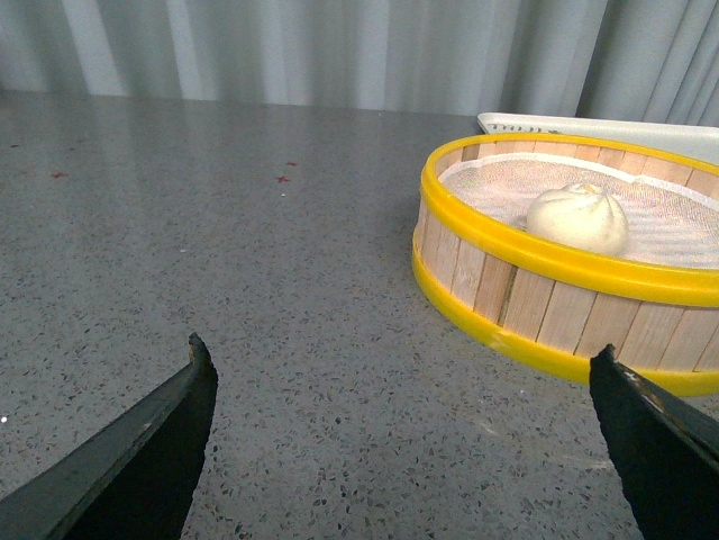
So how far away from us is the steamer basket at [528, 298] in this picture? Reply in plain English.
Looking through the camera, the steamer basket at [528, 298] is about 0.211 m away.

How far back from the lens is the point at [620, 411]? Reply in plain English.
Relative to the camera, the point at [620, 411] sits at a depth of 0.088 m.

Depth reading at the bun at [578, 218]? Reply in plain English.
From the lens, the bun at [578, 218] is about 0.253 m away.

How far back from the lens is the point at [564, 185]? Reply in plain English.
The estimated depth of the point at [564, 185] from the camera is 0.367 m.

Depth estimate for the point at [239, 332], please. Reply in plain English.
Looking through the camera, the point at [239, 332] is about 0.239 m away.

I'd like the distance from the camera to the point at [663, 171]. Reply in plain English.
From the viewpoint of this photo, the point at [663, 171] is 0.339 m away.

